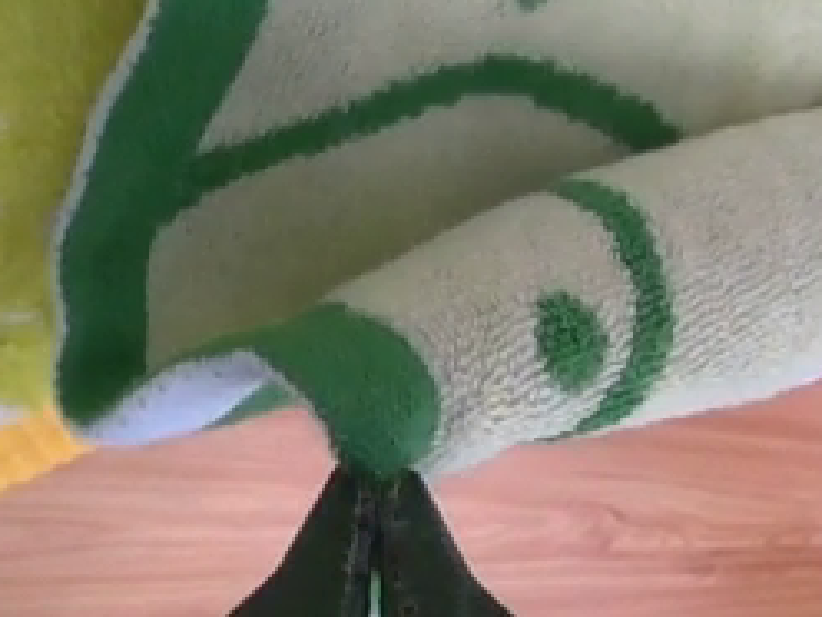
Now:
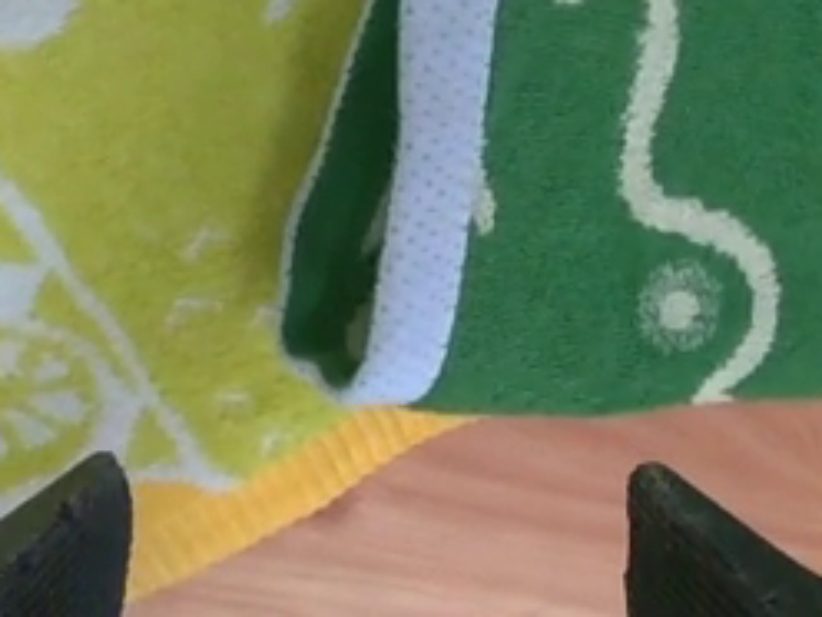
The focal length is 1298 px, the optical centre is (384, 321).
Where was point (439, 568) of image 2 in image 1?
[275, 470]
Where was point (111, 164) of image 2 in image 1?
out of view
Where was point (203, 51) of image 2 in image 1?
out of view
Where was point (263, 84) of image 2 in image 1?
out of view
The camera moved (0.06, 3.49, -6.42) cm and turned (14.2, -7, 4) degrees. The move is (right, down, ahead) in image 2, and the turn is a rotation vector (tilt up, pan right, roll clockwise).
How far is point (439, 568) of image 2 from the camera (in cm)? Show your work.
In image 1: (275, 470)
Lens distortion: small
Without the rotation = (275, 470) rotated by (-14.2, 7, -4) degrees = (456, 814)
Disparity in y = 814 − 568 = 246 px
Pixels from centre = 814 − 321 = 493 px
Depth = (focal length × move down − pixels from centre × move ahead) / disparity = (1298 × 3.49 − 493 × (-6.42)) / 246 = (4530.02 − (-3165.06)) / 246 = 7695.08 / 246 = 31.3 cm
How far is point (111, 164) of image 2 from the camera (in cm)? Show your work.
In image 1: out of view, so can't triangulate
Estimated depth ≈ 22.0 cm
